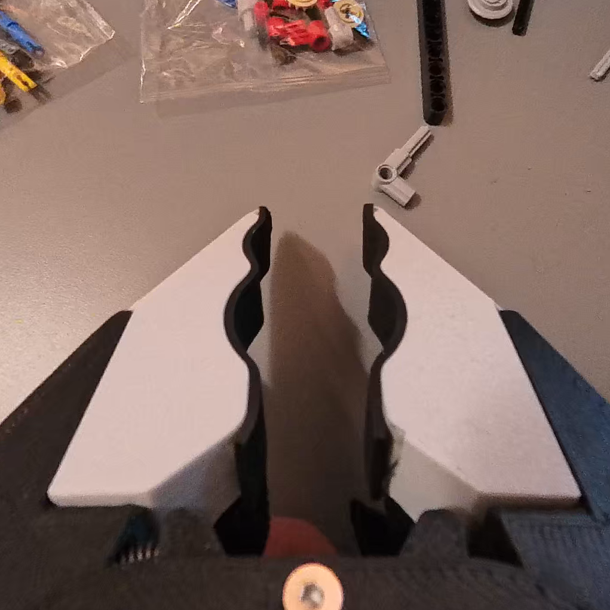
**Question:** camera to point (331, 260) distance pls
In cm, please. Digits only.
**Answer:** 16.3

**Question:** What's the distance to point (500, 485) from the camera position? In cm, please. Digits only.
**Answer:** 6.5

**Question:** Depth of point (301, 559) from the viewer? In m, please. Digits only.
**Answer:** 0.055

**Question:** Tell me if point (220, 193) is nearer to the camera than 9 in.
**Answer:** Yep

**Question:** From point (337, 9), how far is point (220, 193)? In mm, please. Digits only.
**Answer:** 88

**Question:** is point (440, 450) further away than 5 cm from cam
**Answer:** Yep

